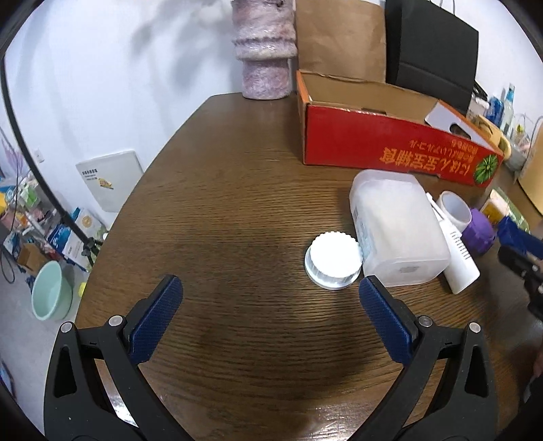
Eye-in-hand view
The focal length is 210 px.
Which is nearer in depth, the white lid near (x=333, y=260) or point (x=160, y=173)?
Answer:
The white lid near (x=333, y=260)
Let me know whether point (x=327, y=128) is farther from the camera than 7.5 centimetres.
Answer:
Yes
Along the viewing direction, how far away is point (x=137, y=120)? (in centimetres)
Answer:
About 52.2 centimetres
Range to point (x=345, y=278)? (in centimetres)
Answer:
About 12.2 centimetres
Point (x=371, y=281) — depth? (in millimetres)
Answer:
About 96 millimetres
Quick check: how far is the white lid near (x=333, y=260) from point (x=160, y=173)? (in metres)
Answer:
About 0.218 metres
